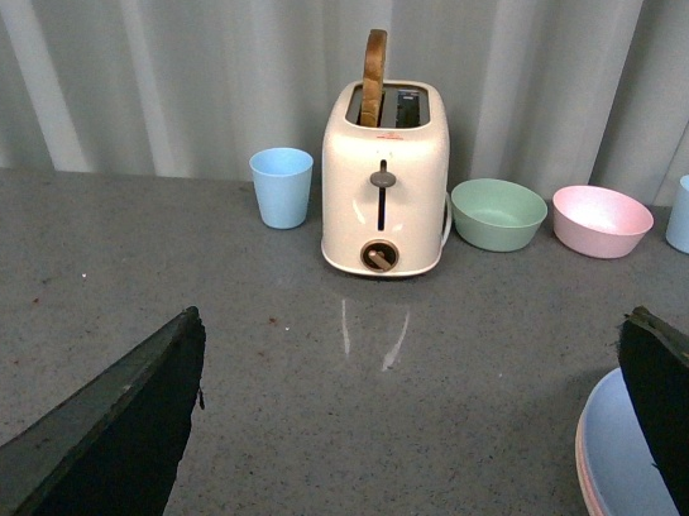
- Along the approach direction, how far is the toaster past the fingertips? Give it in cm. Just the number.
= 35.9
